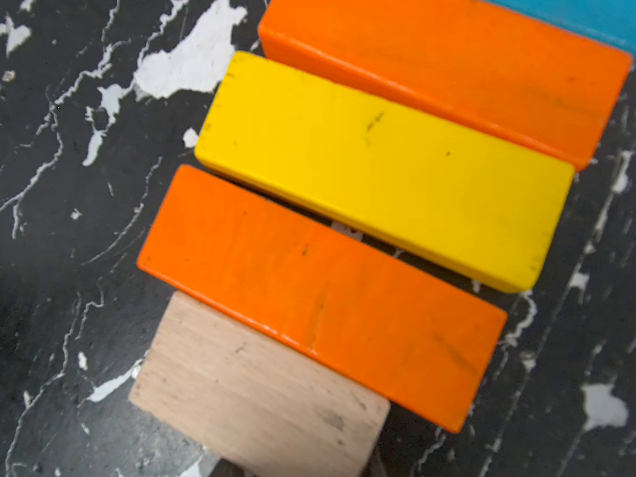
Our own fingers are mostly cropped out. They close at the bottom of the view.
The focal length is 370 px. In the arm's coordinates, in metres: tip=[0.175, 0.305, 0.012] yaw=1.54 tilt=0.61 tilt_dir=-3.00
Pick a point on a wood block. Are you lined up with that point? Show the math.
Wood block: at (245, 395)
Spot straight below the gripper: (307, 474)
Error right in the image ≈ -0.014 m
Error up in the image ≈ 0.020 m
Image right, in the arm's axes = (cos(yaw), sin(yaw)) = (cos(1.54), sin(1.54)) = (0.031, 1.000)
Image up, in the arm's axes = (-sin(yaw), cos(yaw)) = (-1.000, 0.031)
Move = error right * image right + error up * image up = -0.014 * (0.031, 1.000) + 0.020 * (-1.000, 0.031) = (-0.020, -0.013) m
Goal = tip + move = (0.175, 0.305) + (-0.020, -0.013) = (0.155, 0.292) m
Distance to move = sqrt((-0.020)^2 + (-0.013)^2) = 0.024 m
Lined up (within 0.02 m)? 0.024 >= 0.02, so no
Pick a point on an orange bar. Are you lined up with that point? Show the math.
Orange bar: at (362, 312)
Spot straight below the gripper: (307, 474)
Error right in the image ≈ 0.014 m
Error up in the image ≈ 0.038 m
Image right, in the arm's axes = (cos(yaw), sin(yaw)) = (cos(1.54), sin(1.54)) = (0.031, 1.000)
Image up, in the arm's axes = (-sin(yaw), cos(yaw)) = (-1.000, 0.031)
Move = error right * image right + error up * image up = 0.014 * (0.031, 1.000) + 0.038 * (-1.000, 0.031) = (-0.038, 0.015) m
Goal = tip + move = (0.175, 0.305) + (-0.038, 0.015) = (0.137, 0.320) m
Distance to move = sqrt((-0.038)^2 + 0.015^2) = 0.041 m
Lined up (within 0.02 m)? 0.041 >= 0.02, so no
